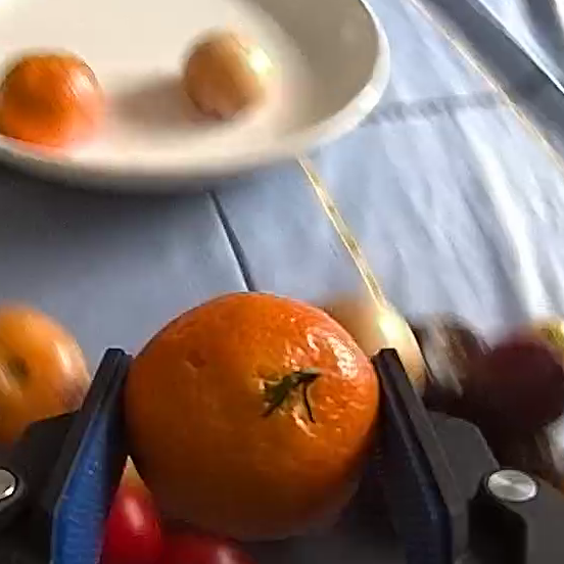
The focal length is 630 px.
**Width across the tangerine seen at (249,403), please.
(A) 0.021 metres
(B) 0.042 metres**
(B) 0.042 metres

